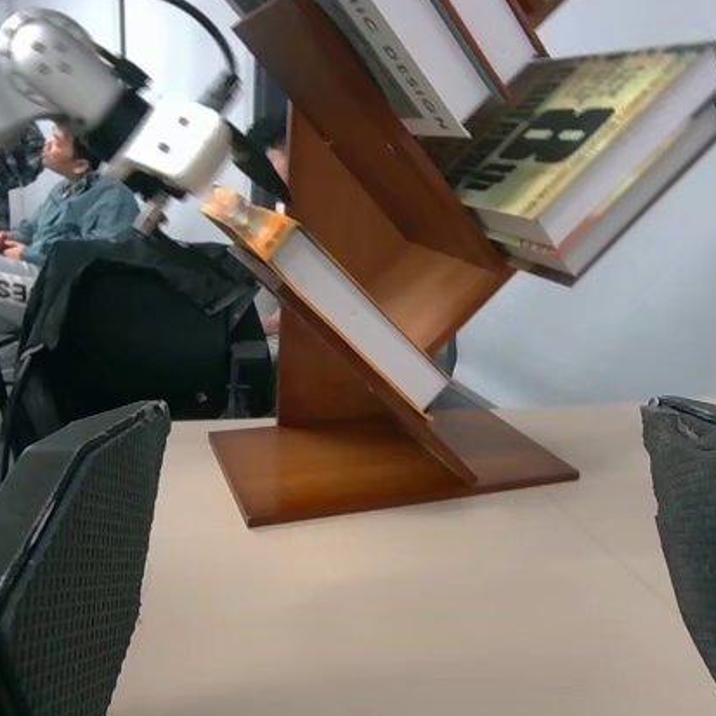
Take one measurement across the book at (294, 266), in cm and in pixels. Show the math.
Physical size ≈ 21.4 cm
Opposite edges: (216, 188), (431, 403)
Size in pixels = √((431 - 216)² + (403 - 188)²) = 304 px
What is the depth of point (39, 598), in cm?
6.2
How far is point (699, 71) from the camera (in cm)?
40.9
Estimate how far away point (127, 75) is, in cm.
40.7
